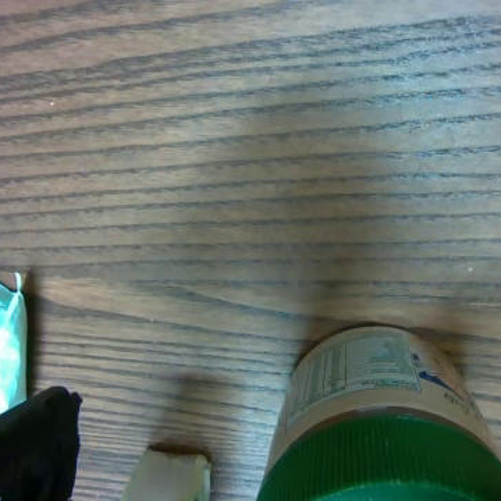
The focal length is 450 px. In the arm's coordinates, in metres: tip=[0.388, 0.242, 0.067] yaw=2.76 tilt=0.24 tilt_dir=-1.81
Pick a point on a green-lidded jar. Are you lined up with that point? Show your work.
Green-lidded jar: pixel (383, 437)
Where the gripper would land: (324, 306)
Error right in the image ≈ 0.015 m
Error up in the image ≈ -0.006 m
Image right, in the arm's axes = (cos(yaw), sin(yaw)) = (cos(2.76), sin(2.76)) = (-0.928, 0.372)
Image up, in the arm's axes = (-sin(yaw), cos(yaw)) = (-0.372, -0.928)
Move = error right × image right + error up × image up = 0.015 × (-0.928, 0.372) + (-0.006) × (-0.372, -0.928) = (-0.012, 0.011) m
Target = tip + move = (0.388, 0.242) + (-0.012, 0.011) = (0.376, 0.253) m
Length of the move = √((-0.012)² + 0.011²) = 0.016 m
Lined up (within 0.02 m)? 0.016 < 0.02, so yes
